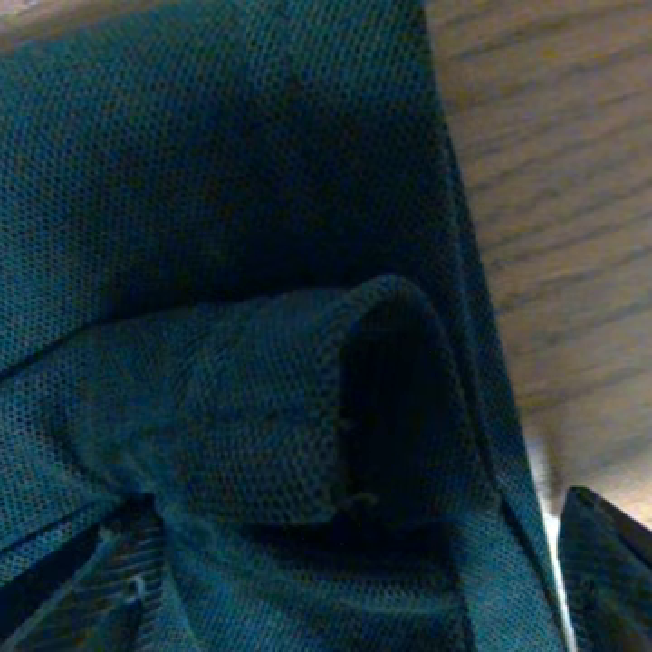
What two moves in the plane perpendicular to the gripper's axis would put the TCP in line with the dark fabric at <134, 290> (inches)?
=> Left 1.3 inches and up 1.5 inches.
Robot self-check: advance 1 inch in gripper direction; still short of the dark fabric at <134, 290>? Write 1 for yes and 0 for no.
=> 0
